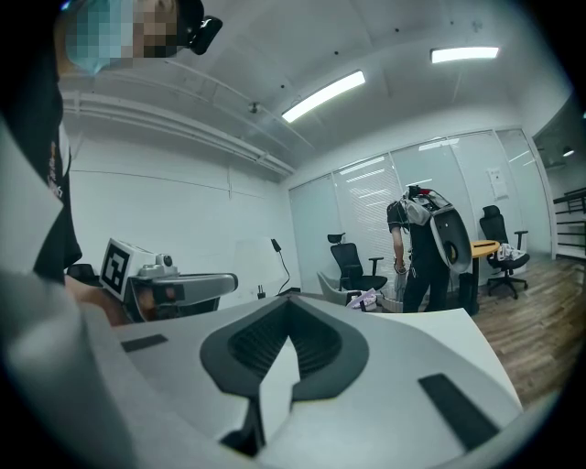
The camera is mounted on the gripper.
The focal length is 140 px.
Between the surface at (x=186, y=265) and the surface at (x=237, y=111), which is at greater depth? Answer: The surface at (x=237, y=111)
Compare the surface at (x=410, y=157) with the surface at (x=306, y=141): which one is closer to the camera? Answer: The surface at (x=410, y=157)
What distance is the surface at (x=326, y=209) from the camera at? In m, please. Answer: 2.57 m
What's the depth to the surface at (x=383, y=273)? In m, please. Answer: 1.95 m
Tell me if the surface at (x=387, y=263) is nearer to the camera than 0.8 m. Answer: No
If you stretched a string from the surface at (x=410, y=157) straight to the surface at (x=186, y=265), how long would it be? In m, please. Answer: 3.70 m
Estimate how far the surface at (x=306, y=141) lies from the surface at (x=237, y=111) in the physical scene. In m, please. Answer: 1.44 m
